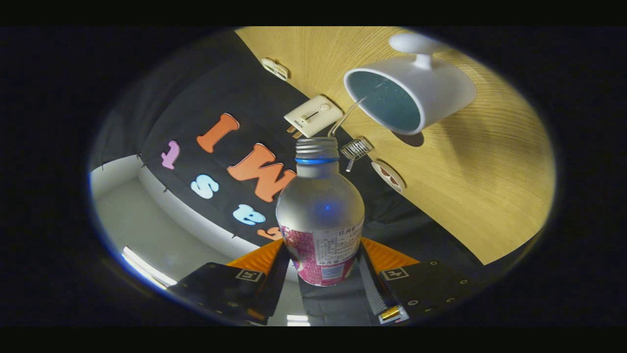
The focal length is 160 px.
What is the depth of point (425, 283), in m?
0.053
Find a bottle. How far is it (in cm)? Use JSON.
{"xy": [321, 215], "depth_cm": 9.6}
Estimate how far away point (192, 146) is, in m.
0.735
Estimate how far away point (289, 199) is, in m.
0.104
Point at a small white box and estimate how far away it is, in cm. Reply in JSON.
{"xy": [313, 116], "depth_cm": 45.8}
